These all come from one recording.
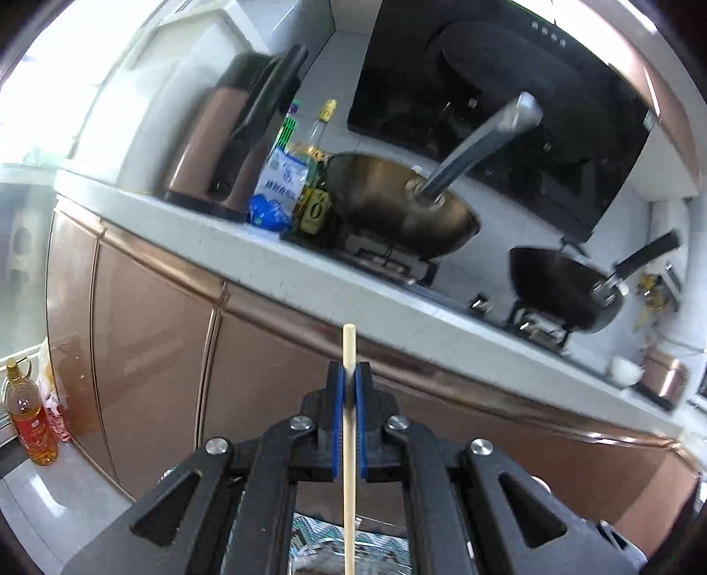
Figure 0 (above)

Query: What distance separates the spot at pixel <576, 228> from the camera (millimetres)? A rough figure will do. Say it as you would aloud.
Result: Six hundred fifty-eight millimetres
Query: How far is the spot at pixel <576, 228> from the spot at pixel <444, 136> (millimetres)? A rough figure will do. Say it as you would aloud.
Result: Five hundred forty-six millimetres
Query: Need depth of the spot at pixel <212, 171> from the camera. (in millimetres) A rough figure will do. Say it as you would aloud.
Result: Two hundred eighty-nine millimetres
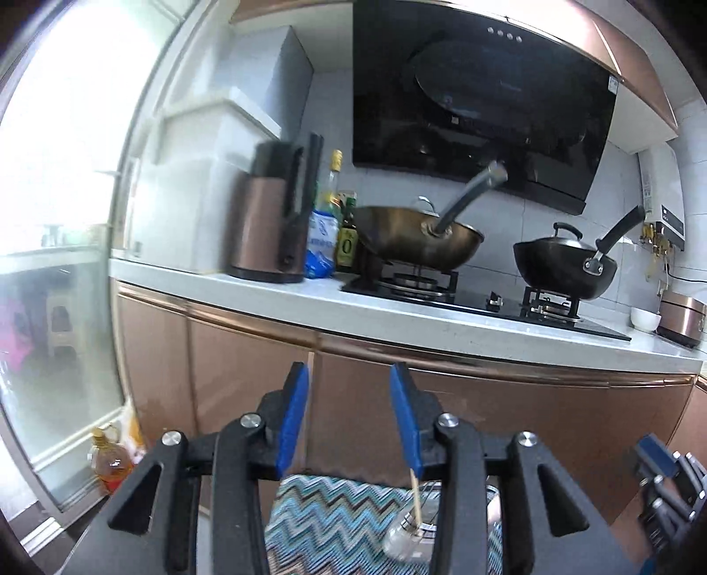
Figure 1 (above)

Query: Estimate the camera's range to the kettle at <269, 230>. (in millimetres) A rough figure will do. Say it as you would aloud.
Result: Four hundred forty millimetres
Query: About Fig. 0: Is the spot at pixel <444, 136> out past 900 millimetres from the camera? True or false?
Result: False
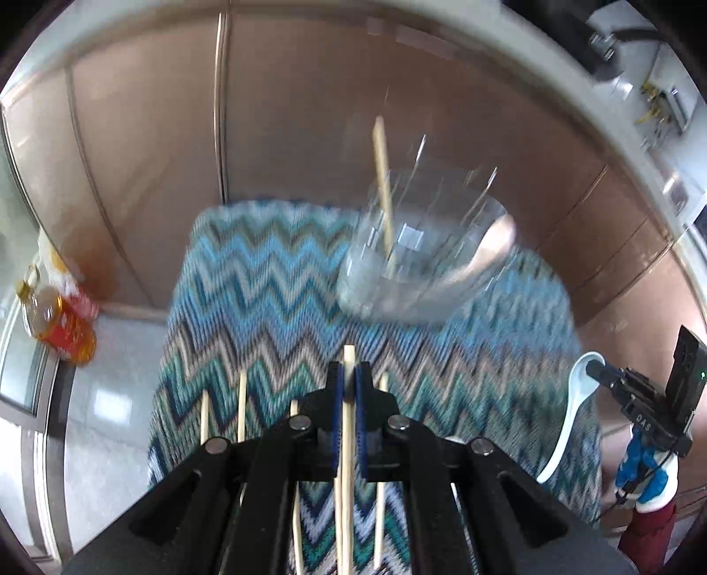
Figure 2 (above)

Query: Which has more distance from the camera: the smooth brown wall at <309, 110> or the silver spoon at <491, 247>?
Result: The smooth brown wall
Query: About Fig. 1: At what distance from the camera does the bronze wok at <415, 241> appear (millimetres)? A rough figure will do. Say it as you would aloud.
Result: Five hundred thirty-nine millimetres
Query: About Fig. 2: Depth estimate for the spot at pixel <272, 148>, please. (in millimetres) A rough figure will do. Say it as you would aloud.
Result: Two hundred eighty-seven millimetres
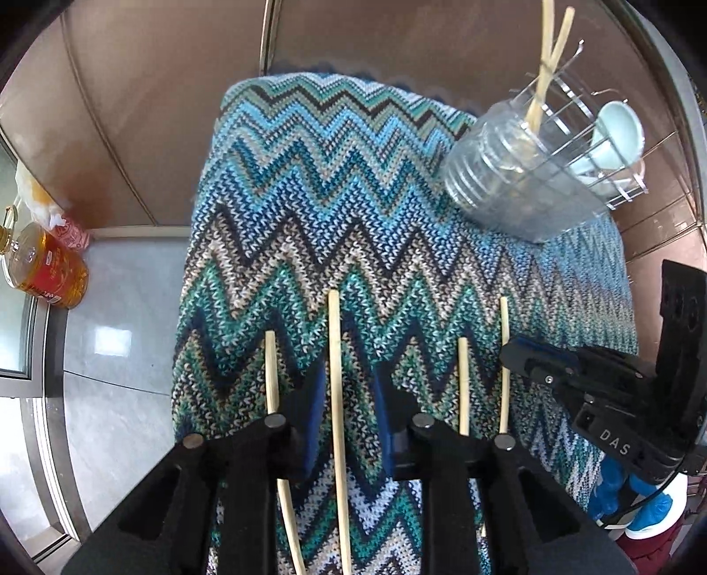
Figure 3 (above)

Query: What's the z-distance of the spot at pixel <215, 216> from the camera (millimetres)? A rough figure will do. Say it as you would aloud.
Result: One hundred thirty-six millimetres
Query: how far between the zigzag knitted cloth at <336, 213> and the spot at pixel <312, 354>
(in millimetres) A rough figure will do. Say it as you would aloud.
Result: Eighty-seven millimetres
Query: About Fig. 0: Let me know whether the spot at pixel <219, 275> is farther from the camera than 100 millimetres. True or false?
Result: True
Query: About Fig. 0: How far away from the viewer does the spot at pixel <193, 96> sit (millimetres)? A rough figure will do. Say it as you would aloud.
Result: Two hundred eighty-five millimetres
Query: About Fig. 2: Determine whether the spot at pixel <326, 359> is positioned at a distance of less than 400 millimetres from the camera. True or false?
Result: True
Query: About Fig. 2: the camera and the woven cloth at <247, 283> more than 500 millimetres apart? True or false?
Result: False
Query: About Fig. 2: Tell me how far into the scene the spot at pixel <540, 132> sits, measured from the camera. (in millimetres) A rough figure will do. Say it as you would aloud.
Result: Two hundred forty-three millimetres
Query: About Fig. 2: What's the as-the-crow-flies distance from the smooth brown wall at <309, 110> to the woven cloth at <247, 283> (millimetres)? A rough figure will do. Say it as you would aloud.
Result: Two hundred six millimetres
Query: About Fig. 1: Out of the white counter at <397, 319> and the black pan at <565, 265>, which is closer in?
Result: The white counter
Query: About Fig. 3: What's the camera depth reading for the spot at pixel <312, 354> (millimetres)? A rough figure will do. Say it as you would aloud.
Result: One hundred forty-two millimetres
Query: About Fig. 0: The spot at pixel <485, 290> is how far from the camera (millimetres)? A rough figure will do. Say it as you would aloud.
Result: Seven hundred ninety-one millimetres
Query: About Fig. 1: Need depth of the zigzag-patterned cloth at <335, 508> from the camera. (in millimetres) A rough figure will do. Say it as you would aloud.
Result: Three hundred fifty-eight millimetres
